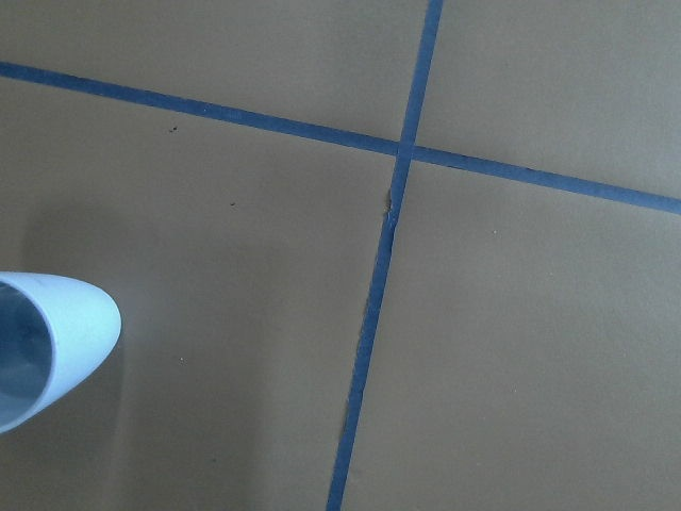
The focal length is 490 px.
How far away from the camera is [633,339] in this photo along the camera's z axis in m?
0.35

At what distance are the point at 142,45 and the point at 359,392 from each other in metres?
0.28

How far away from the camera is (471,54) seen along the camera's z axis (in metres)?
0.34

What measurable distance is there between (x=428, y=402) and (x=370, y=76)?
0.23 meters

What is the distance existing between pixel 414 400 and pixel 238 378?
0.406 ft

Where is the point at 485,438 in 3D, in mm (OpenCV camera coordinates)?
(102, 130, 348)

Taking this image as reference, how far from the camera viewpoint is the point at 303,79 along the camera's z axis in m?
0.34

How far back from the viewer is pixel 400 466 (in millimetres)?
346

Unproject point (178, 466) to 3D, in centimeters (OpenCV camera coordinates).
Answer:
(-11.3, 14.8, 34.1)

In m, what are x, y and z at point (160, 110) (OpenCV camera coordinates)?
(-0.125, -0.099, 0.338)

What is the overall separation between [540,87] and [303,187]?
0.18 metres

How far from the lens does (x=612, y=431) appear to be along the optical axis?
35.1 cm

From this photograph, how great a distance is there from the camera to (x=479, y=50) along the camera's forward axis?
0.34m

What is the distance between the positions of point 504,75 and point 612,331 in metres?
0.20

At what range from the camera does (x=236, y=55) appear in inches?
13.35

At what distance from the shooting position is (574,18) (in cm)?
34.7

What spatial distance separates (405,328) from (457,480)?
11.4cm

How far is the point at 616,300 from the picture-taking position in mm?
350
